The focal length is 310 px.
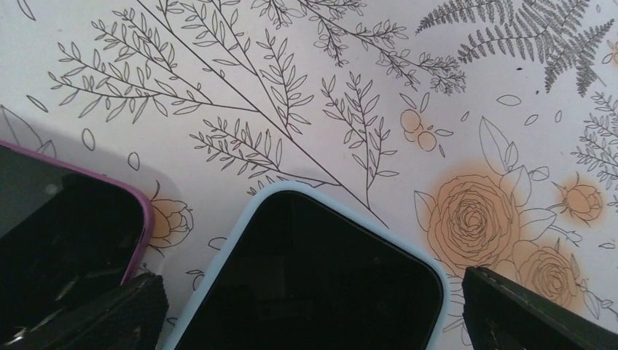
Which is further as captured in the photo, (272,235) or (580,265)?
(580,265)

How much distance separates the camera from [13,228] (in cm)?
8.7

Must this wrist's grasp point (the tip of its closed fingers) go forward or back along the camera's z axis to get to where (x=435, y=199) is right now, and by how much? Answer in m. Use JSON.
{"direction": "forward", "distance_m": 0.027}

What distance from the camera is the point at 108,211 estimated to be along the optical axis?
0.301 ft

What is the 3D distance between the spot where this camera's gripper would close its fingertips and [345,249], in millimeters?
15

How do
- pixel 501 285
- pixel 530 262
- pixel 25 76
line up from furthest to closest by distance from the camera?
pixel 530 262, pixel 25 76, pixel 501 285

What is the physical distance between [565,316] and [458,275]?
5.8cm

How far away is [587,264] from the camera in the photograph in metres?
0.133

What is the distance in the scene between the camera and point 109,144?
10.1cm

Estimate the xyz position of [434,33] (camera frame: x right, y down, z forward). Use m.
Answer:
(0.053, -0.062, 0.133)

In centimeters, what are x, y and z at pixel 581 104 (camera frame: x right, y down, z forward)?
(12.7, -3.4, 14.4)

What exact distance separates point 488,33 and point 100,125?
0.526 feet

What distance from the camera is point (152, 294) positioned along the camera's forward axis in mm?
89

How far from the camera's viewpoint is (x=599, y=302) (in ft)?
0.430

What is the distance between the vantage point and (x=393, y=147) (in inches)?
4.78

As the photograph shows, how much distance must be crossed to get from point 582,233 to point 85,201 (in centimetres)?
19.0

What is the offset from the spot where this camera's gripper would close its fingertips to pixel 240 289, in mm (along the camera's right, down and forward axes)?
(-23, -1, -3)

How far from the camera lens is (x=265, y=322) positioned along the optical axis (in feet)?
0.303

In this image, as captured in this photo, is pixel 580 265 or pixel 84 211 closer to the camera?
pixel 84 211

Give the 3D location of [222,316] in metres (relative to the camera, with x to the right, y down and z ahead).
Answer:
(-0.025, 0.040, 0.090)

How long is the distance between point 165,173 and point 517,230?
0.137m

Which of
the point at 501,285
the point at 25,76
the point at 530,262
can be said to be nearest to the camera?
the point at 501,285

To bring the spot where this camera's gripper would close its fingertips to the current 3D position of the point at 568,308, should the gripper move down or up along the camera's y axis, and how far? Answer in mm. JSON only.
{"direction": "down", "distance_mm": 20}

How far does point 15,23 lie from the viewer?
0.100 meters

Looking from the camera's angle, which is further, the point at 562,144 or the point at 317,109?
the point at 562,144

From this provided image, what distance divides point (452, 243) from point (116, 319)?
112 millimetres
